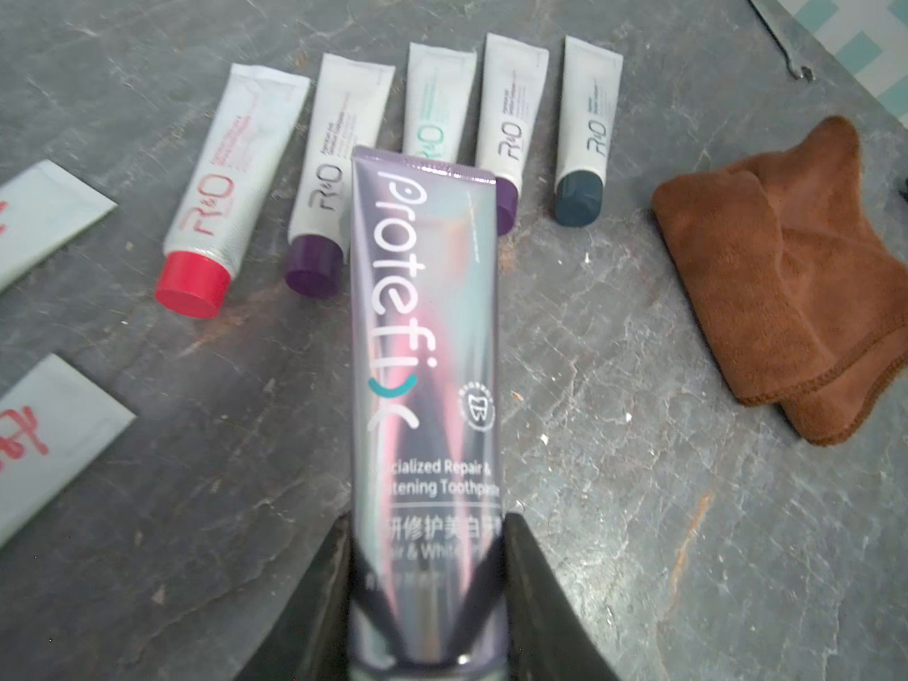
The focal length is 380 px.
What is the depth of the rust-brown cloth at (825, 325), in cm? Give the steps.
Actual size ≈ 17.1 cm
Edges: (746, 159), (868, 415)
Size in pixels = sqrt((868 - 746)^2 + (415 - 159)^2) = 284 px
Depth = focal length * actual size / size in pixels = 380 * 17.1 / 284 = 22.9 cm
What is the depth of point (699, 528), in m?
0.198
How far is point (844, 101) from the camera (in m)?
0.343
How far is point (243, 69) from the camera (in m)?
0.237
